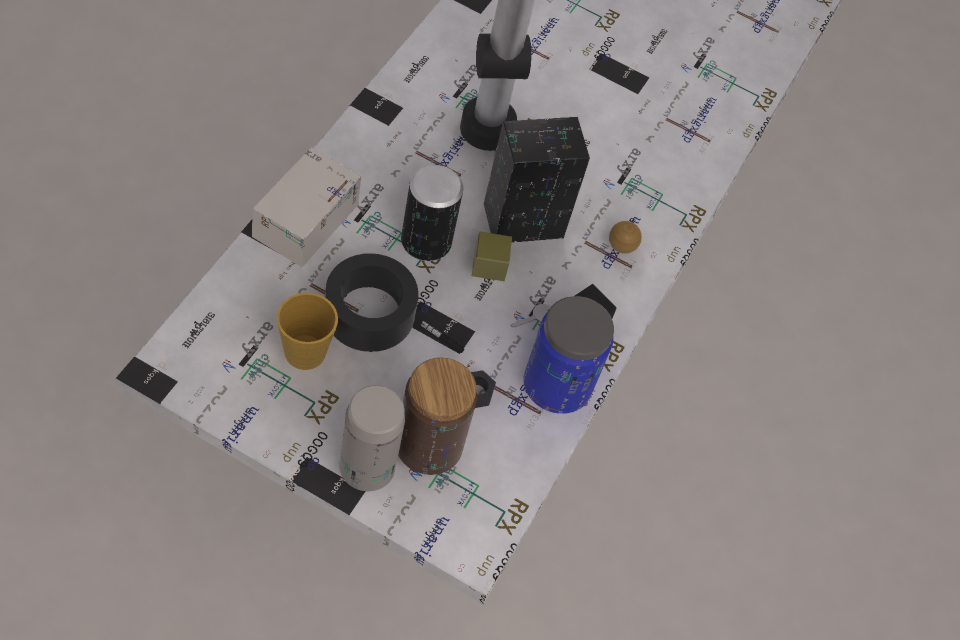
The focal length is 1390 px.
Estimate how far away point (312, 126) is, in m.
2.744
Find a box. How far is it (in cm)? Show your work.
Position in the image: (305, 206)
Edges: (269, 246), (342, 165)
Apparent span = √((342 − 269)² + (246 − 165)²) = 109 px
Physical span ≈ 13.8 cm
Depth = focal length × physical span / apparent span = 1390 × 13.8 / 109 = 176.0 cm
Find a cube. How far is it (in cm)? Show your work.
Position in the image: (491, 256)
Edges: (488, 278), (495, 234)
Apparent span = √((495 − 488)² + (278 − 234)²) = 45 px
Physical span ≈ 5.7 cm
Depth = focal length × physical span / apparent span = 1390 × 5.7 / 45 = 176.1 cm
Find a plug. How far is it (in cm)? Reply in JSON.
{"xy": [444, 338], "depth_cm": 171.1}
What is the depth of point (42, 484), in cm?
226.7
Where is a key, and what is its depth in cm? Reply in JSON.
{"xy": [535, 316], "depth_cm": 175.4}
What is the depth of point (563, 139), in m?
1.698
